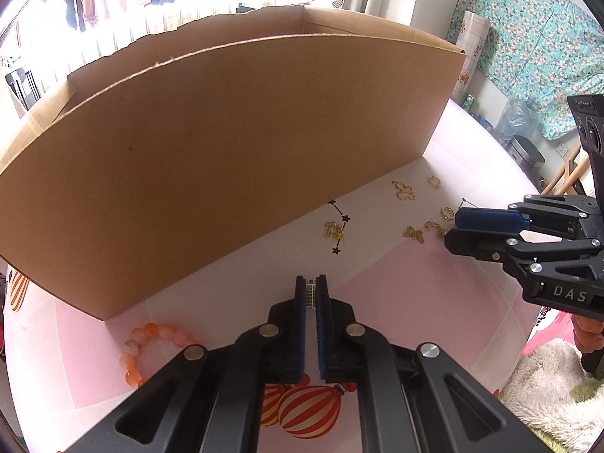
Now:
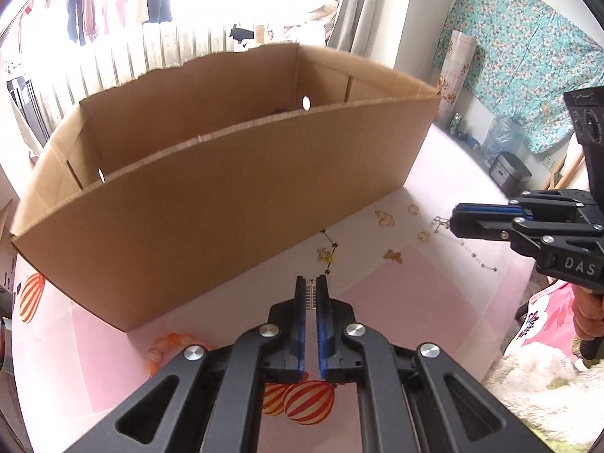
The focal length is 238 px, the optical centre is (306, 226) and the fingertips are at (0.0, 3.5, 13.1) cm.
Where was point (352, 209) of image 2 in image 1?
[366, 178]
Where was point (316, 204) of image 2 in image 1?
[323, 166]
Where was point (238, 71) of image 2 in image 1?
[238, 31]
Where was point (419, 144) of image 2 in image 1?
[441, 108]
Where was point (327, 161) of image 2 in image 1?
[336, 110]
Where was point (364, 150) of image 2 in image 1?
[381, 102]
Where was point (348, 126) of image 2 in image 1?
[363, 66]
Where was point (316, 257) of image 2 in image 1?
[323, 232]
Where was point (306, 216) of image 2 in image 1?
[312, 182]
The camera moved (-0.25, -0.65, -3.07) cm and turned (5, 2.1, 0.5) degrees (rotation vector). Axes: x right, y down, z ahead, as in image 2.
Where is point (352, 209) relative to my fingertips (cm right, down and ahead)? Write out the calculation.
In image 1: (366, 178)
Lens distortion: too large to triangulate
Depth ≈ 20.6 cm
Right of the camera = (x - centre x) · depth / focal length = (352 - 306) · 20.6 / 238 = 4.0 cm
Down from the camera = (y - centre y) · depth / focal length = (209 - 226) · 20.6 / 238 = -1.5 cm
From the fingertips = (right, down, depth) - fingertips = (4.0, -1.5, 20.6) - (0.0, 3.5, 13.1) = (4.0, -5.0, 7.5) cm
If I closed now, would that point be between the fingertips? no
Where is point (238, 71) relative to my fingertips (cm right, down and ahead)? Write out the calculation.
In image 1: (238, 31)
Lens distortion: too large to triangulate
Depth ≈ 24.1 cm
Right of the camera ≈ -8.4 cm
Down from the camera ≈ -19.2 cm
From the fingertips = (right, down, depth) - fingertips = (-8.4, -19.2, 24.1) - (0.0, 3.5, 13.1) = (-8.4, -22.7, 11.0) cm
If I closed now, would that point be between the fingertips? no
